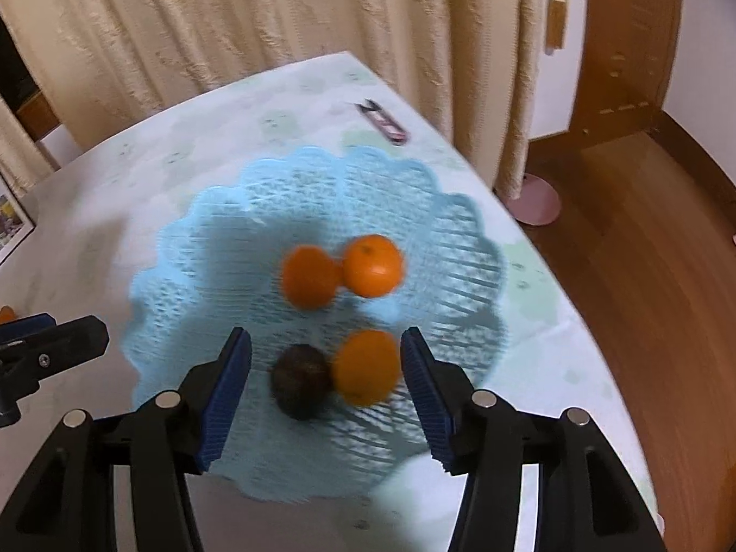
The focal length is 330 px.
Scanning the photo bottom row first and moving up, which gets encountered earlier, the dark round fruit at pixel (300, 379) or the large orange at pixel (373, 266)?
the dark round fruit
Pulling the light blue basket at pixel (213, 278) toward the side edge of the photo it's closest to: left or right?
left
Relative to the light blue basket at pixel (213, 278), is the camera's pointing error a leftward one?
no
